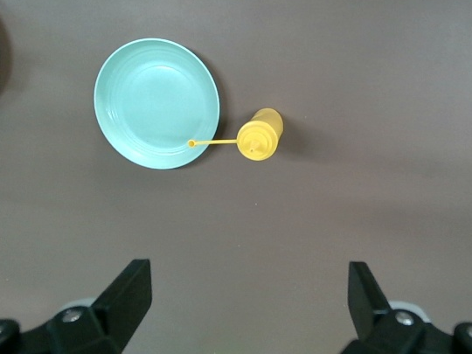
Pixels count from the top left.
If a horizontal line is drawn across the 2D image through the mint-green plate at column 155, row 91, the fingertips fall below it.
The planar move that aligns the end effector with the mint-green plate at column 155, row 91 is 173 millimetres left and 102 millimetres up.
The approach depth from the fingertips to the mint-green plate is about 382 millimetres.
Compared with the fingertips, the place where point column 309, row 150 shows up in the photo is higher.
